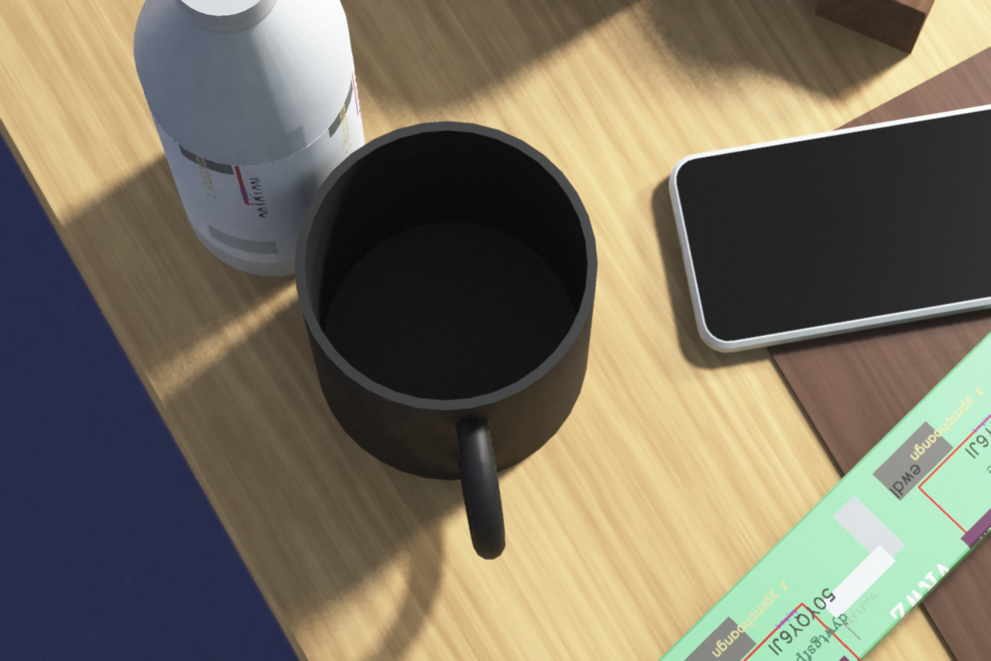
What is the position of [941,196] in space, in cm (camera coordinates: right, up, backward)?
(14.8, 4.4, -90.5)

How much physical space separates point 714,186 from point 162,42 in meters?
0.217

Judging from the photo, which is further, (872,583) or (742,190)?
(742,190)

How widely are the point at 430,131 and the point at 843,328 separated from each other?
0.532 ft

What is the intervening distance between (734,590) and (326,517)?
13.8cm

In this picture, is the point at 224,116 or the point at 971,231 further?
the point at 971,231

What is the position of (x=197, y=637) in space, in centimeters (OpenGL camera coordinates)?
(-19.2, -19.8, -175.2)

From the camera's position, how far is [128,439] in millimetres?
1788

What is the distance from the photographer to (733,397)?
2.939 ft

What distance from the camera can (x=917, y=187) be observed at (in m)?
0.906

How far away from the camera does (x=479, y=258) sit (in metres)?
0.905

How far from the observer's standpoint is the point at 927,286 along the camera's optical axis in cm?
89.6

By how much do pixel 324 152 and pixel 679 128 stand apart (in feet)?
0.506

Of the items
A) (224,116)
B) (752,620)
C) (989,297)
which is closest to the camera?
(224,116)

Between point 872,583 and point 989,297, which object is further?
point 989,297

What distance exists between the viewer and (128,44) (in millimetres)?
931

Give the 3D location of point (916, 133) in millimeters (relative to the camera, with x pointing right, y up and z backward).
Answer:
(141, 66, -911)

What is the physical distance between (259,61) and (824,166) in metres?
0.229

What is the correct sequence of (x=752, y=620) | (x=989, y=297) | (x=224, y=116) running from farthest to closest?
1. (x=989, y=297)
2. (x=752, y=620)
3. (x=224, y=116)

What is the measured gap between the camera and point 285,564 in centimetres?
88.1

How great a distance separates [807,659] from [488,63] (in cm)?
23.6

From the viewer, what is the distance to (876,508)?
2.774 feet

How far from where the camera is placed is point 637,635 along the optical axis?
2.868 feet
